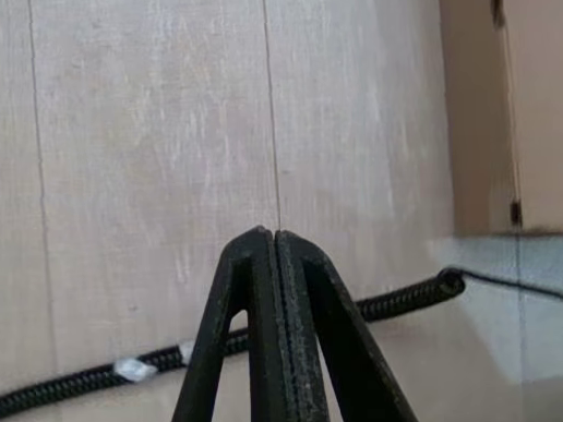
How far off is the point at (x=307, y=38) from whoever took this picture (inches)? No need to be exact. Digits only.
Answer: 25
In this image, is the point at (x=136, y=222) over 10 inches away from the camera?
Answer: Yes.
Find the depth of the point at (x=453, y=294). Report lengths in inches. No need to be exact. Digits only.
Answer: 22
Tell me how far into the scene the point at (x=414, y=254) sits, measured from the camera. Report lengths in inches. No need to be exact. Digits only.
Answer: 25
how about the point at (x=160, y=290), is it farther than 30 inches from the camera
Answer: No.
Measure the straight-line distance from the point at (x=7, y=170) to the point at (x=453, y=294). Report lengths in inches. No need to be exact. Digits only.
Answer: 15
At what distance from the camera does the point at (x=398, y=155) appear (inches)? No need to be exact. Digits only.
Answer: 25
